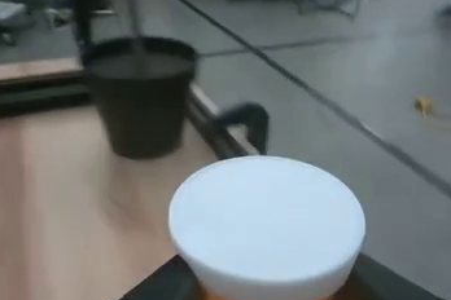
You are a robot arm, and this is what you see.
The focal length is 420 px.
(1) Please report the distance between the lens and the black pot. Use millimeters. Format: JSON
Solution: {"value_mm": 385}
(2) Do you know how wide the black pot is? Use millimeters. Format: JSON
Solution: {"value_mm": 90}
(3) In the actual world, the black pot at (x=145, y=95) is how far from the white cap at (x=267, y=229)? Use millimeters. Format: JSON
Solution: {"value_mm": 319}
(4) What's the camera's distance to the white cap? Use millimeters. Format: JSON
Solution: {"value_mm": 92}
